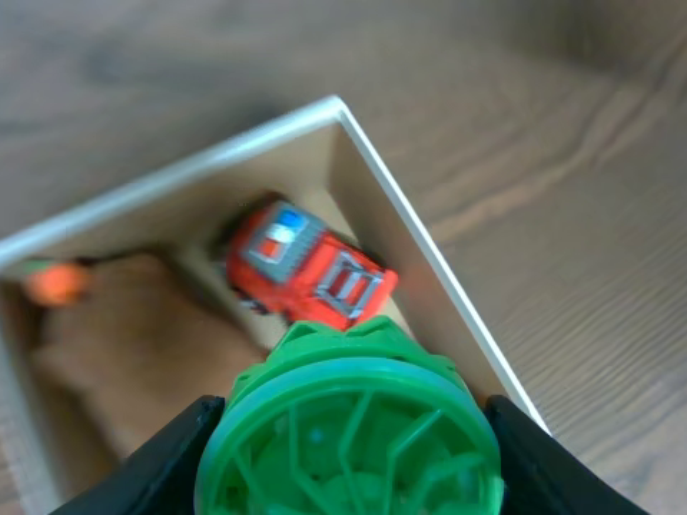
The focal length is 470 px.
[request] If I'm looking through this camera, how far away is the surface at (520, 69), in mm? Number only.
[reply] 372
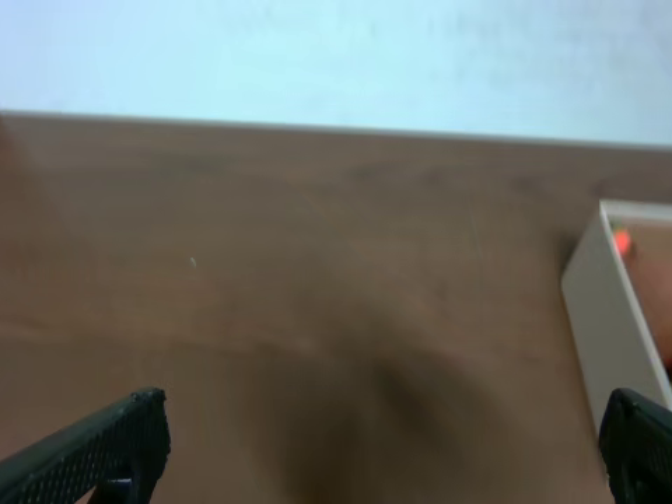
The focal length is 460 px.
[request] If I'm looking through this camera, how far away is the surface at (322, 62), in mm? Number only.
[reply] 563
